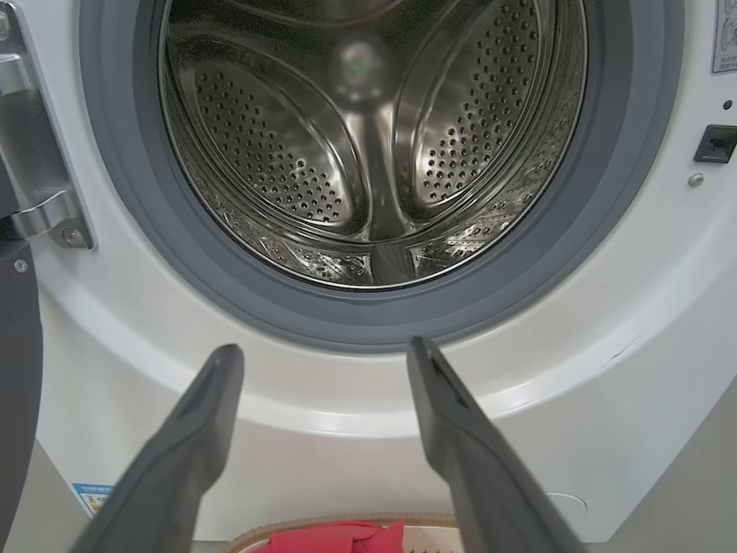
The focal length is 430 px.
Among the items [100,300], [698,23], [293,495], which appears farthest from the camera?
[293,495]

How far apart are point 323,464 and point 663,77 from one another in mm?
355

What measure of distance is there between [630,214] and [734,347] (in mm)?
141

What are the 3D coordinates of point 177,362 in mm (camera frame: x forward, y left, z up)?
(307, 142, -65)

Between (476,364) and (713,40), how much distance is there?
0.777 ft

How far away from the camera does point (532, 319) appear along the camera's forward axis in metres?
0.310

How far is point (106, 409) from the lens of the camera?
30.5 cm

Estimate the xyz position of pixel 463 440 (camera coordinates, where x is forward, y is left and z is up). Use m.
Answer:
(0.075, -0.016, -0.029)

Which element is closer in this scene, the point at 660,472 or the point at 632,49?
the point at 632,49

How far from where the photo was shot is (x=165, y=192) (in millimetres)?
240

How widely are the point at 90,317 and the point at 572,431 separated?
37.7 centimetres

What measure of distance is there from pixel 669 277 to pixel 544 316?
0.081 meters

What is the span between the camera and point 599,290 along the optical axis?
299 mm

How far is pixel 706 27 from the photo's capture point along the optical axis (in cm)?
21.2

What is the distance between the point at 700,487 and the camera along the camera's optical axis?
538mm

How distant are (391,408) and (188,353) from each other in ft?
0.545

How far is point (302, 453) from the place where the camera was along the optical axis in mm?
352

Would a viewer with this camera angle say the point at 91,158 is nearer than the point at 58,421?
Yes

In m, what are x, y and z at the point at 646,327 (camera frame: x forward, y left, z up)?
(0.302, -0.191, -0.035)

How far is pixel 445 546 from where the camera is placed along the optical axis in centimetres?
38.2

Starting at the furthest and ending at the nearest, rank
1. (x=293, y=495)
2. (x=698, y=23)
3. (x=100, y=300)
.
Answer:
(x=293, y=495) > (x=100, y=300) > (x=698, y=23)

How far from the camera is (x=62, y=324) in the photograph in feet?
0.861

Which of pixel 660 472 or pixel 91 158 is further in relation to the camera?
pixel 660 472
